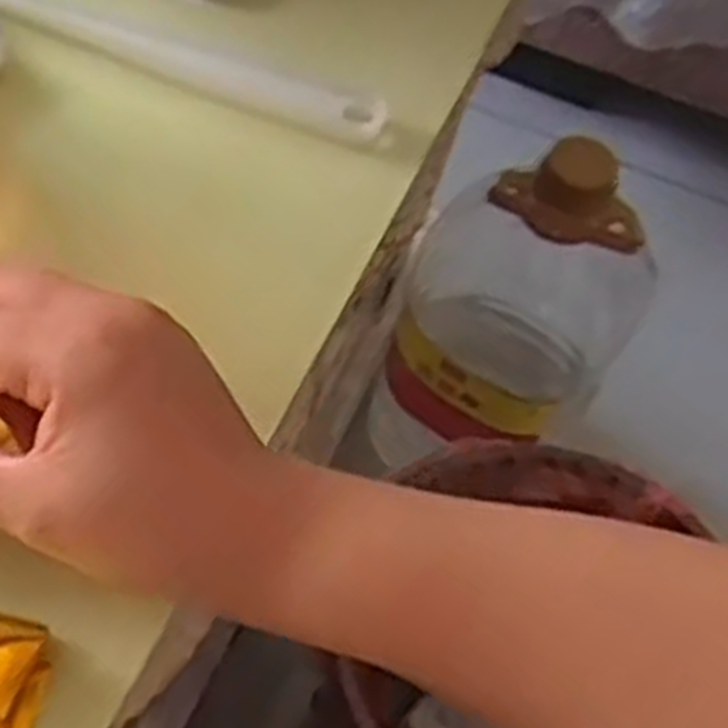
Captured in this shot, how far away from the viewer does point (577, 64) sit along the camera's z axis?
119.9 centimetres

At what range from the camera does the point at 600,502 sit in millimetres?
710

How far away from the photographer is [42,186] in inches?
18.91

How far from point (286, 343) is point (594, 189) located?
13.65 inches

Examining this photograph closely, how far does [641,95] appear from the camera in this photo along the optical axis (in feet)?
3.923

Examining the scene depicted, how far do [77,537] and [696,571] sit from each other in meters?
0.180

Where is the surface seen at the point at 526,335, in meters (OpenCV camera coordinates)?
(0.128, -0.022, 1.006)

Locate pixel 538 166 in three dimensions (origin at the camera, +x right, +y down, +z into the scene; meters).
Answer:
(0.103, -0.119, 0.756)

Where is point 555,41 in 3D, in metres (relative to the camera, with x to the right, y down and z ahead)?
(0.176, -0.302, 1.185)

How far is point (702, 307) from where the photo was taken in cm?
119.9

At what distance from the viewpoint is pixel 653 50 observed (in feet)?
3.647

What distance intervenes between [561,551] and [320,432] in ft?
1.869

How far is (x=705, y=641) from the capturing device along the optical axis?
35.2 cm

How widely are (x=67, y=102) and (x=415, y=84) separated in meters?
0.176

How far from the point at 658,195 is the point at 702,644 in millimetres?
900

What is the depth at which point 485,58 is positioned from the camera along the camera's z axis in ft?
1.960

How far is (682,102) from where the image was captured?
1182 mm
